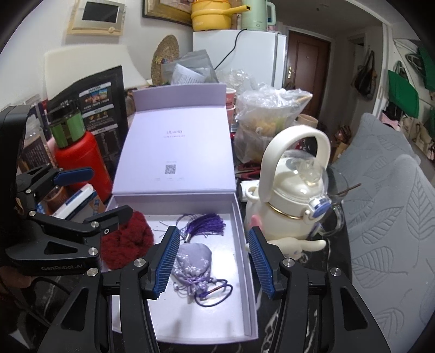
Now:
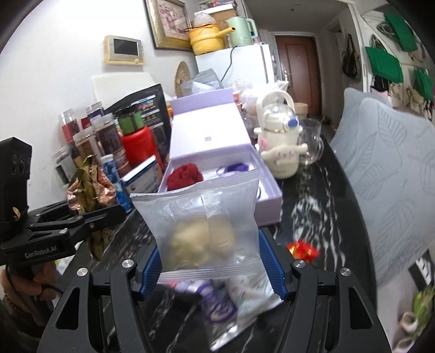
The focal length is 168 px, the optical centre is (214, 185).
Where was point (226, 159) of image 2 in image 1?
[193, 206]
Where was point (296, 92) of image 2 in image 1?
hidden
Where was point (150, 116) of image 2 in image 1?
[101, 114]
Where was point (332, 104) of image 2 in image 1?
[331, 112]
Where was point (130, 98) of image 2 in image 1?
[78, 87]
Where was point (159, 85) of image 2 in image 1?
[119, 69]
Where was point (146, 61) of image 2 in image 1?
[126, 31]
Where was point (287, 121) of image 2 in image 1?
[315, 206]
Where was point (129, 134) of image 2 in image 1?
[64, 147]
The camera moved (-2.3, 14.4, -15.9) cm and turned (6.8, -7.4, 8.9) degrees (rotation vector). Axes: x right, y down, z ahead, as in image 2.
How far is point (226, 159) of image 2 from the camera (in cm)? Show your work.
Same point in image 1: (193, 206)
Lens distortion: small
Corrected for the turn = (193, 206) rotated by (-6.8, 7.4, -8.9) degrees = (220, 228)
Parallax in y = 228 - 159 = 69 px
Pixels from centre = 228 - 185 = 43 px
Depth = (focal length * move down - pixels from centre * move ahead) / parallax = (168 * 14.4 - 43 * (-15.9)) / 69 = (2419.2 - (-683.7)) / 69 = 3102.9 / 69 = 45.0 cm
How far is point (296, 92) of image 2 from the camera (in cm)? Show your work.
Same point in image 1: hidden, so can't triangulate
Depth by eye: about 304.1 cm
